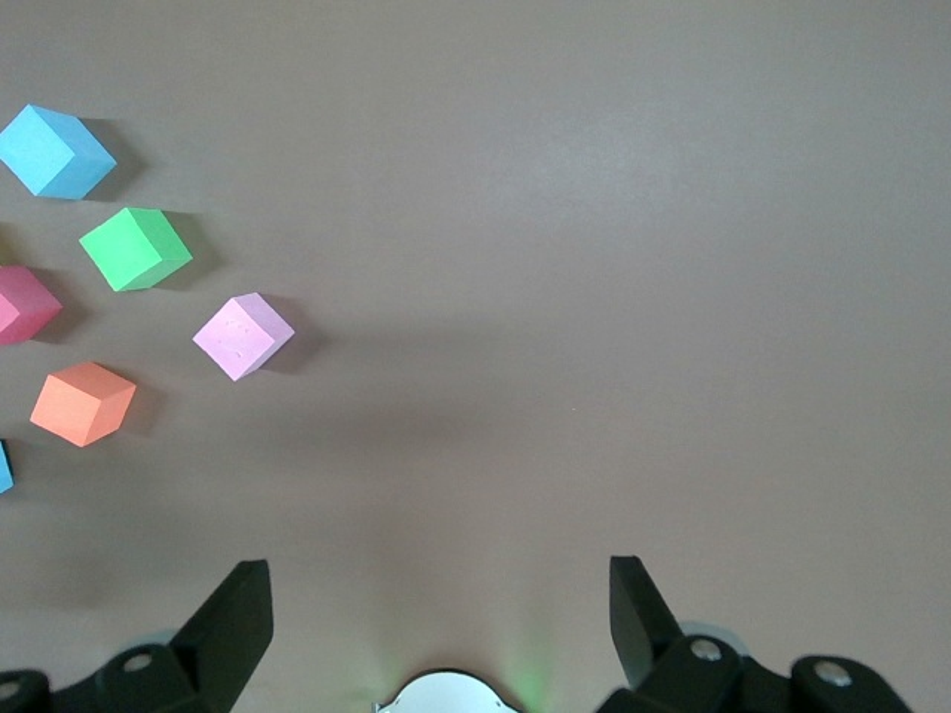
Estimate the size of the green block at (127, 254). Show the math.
Physical span ≈ 8.2 cm
Edges: (102, 272), (170, 225)
Apparent span = √((170 − 102)² + (272 − 225)²) = 83 px
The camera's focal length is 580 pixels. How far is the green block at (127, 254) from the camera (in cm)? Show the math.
Distance = focal length × physical span / apparent span = 580 × 8.2 / 83 = 57.3 cm
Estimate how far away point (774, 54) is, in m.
0.551
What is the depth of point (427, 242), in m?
0.603
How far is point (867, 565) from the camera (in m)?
0.656
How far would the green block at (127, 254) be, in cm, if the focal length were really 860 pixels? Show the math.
Distance = focal length × physical span / apparent span = 860 × 8.2 / 83 = 85.0 cm
